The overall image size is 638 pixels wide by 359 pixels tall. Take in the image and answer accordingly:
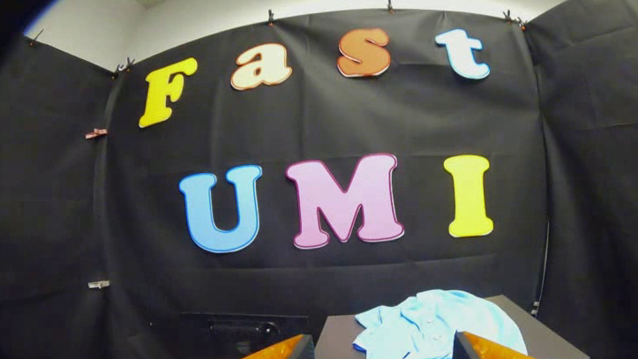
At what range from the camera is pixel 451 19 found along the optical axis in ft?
3.008

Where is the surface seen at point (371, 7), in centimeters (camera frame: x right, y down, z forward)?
(15.9, -84.0, 99.9)

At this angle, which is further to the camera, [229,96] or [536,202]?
[229,96]

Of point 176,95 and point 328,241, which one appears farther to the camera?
point 176,95

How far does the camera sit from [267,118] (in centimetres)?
97.1

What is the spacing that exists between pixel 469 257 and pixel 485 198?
223mm

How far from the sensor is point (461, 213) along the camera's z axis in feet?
2.660

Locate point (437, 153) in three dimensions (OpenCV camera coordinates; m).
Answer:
(0.365, -0.101, 0.855)

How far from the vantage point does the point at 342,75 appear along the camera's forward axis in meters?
0.955

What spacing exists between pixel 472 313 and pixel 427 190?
516 mm

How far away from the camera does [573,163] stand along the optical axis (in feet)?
2.133

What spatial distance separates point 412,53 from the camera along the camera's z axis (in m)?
0.916

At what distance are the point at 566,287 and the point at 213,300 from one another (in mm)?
1215

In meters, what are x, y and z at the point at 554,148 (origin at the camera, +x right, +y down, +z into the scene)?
(0.769, -0.156, 0.733)

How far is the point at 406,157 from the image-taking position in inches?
34.36

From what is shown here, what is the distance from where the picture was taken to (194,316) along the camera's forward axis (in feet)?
1.892

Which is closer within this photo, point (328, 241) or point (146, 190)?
point (328, 241)

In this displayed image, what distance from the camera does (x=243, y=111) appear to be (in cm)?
98.9

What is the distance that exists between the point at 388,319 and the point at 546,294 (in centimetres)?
73.2

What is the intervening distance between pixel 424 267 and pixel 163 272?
37.27 inches

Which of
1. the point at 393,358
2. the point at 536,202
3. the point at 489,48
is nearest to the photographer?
the point at 393,358

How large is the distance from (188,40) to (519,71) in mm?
1431

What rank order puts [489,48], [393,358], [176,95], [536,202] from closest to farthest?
[393,358], [536,202], [489,48], [176,95]
